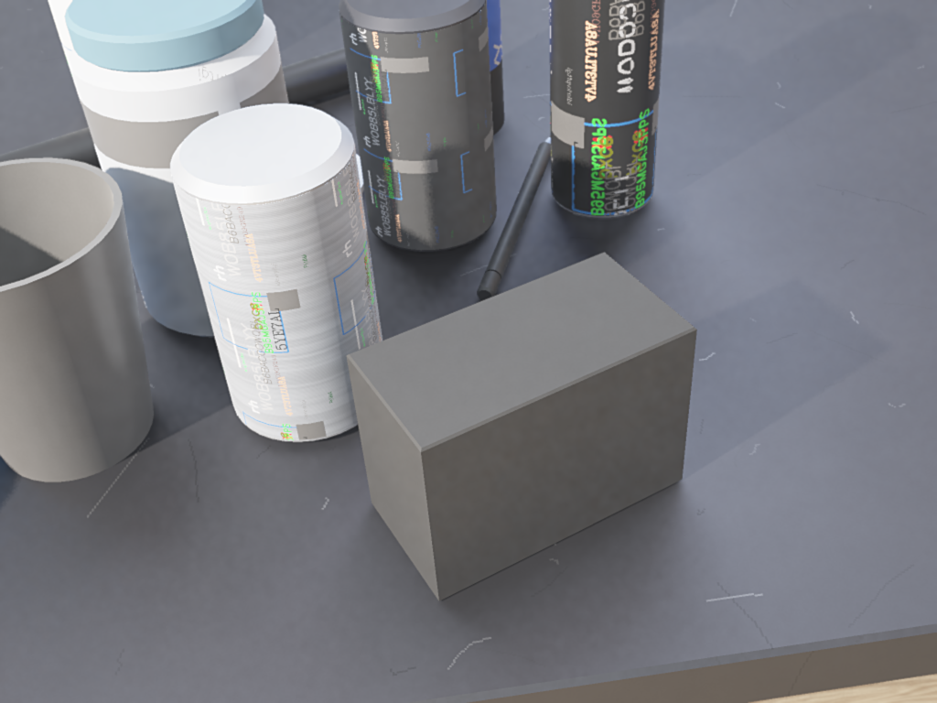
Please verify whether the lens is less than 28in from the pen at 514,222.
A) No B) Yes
B
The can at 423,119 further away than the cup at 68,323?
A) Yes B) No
A
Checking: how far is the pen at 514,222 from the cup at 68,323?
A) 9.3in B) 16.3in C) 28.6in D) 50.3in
A
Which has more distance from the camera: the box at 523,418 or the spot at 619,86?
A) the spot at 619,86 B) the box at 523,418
A
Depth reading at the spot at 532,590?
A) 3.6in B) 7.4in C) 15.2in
C
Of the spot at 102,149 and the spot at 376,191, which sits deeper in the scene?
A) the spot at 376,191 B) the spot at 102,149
A
